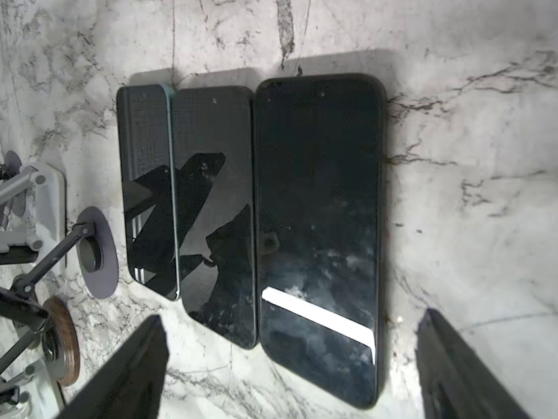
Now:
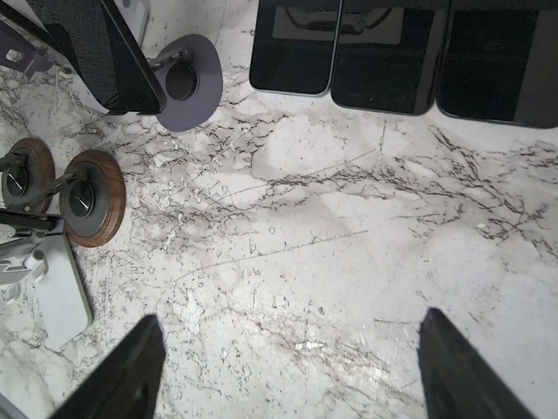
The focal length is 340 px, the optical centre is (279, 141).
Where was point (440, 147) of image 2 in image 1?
[276, 383]
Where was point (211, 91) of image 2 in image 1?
[112, 266]
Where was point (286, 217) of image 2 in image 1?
[175, 408]
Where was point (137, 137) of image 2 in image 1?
[77, 294]
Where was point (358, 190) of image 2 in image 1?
[220, 403]
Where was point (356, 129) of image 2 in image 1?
[210, 339]
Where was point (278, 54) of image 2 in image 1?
[142, 250]
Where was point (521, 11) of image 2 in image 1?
[317, 258]
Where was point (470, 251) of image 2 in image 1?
out of view
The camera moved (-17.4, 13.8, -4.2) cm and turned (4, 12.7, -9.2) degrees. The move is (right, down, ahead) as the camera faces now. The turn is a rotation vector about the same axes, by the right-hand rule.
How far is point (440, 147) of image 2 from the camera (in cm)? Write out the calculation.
Match in image 1: (276, 383)
Lens distortion: small, but non-square pixels can throw off triangulation
Depth ≈ 22.4 cm
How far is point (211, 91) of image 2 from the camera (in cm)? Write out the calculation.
Match in image 1: (112, 266)
Lens distortion: small, but non-square pixels can throw off triangulation
Depth ≈ 30.3 cm
